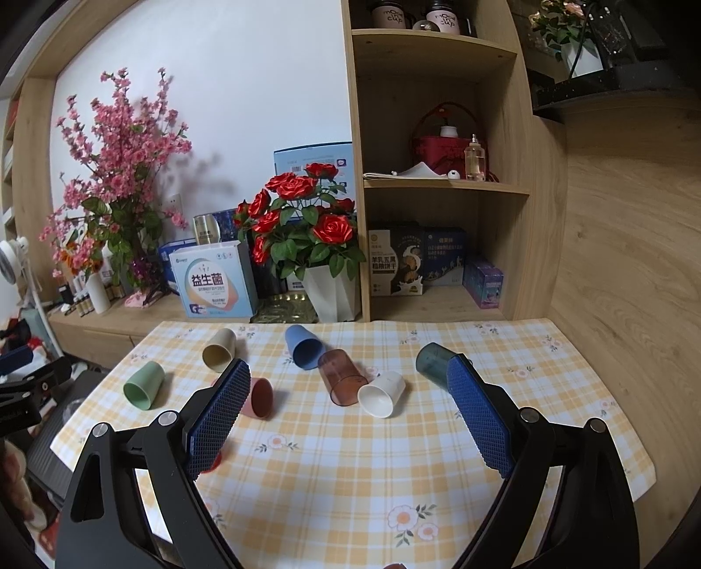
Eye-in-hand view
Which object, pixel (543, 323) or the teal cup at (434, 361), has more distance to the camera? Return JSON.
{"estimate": "pixel (543, 323)"}
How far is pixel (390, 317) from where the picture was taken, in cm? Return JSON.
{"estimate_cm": 77.1}
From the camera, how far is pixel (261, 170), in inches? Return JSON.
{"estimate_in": 35.9}
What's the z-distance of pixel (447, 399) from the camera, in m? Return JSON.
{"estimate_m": 0.437}
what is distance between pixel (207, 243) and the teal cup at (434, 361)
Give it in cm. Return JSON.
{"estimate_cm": 81.3}
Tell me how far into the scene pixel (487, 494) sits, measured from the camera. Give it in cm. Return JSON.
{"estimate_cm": 25.2}
